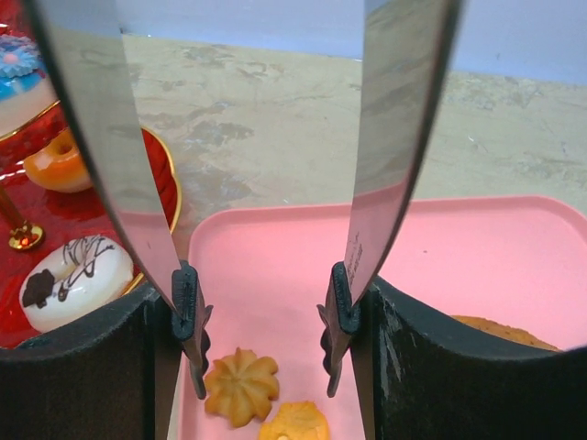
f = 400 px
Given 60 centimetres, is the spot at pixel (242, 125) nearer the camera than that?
yes
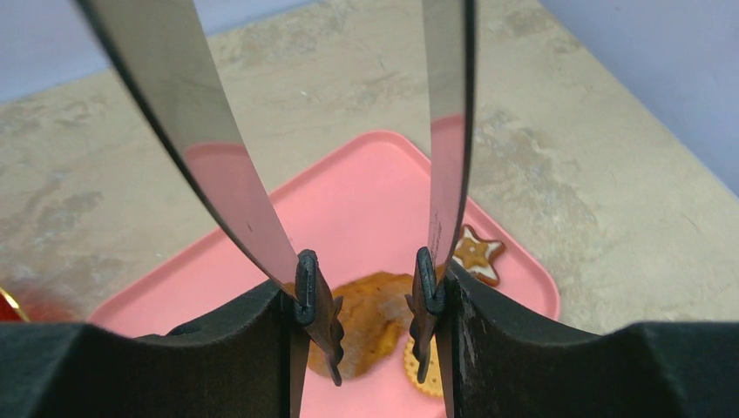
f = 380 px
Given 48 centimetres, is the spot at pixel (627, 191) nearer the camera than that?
yes
